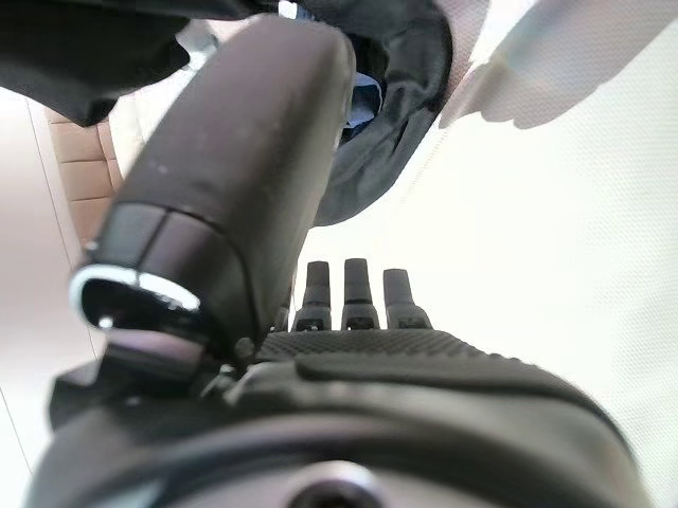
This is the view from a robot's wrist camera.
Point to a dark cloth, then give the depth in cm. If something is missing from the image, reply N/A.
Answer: 392,118, 31 centimeters
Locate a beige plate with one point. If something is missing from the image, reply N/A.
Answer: N/A
